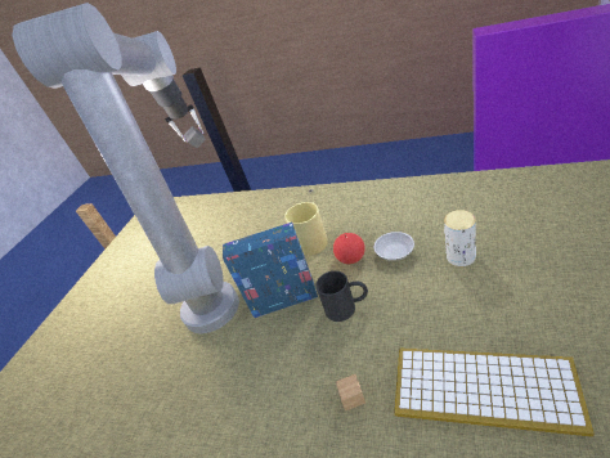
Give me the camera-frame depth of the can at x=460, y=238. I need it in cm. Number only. 86.2
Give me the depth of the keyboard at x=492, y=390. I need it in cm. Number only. 67.8
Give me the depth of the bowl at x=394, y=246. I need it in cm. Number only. 102.5
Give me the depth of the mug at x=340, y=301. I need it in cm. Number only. 85.6
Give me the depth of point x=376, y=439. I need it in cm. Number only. 68.7
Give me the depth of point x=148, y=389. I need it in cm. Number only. 89.7
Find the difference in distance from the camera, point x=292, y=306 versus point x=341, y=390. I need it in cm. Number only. 23.7
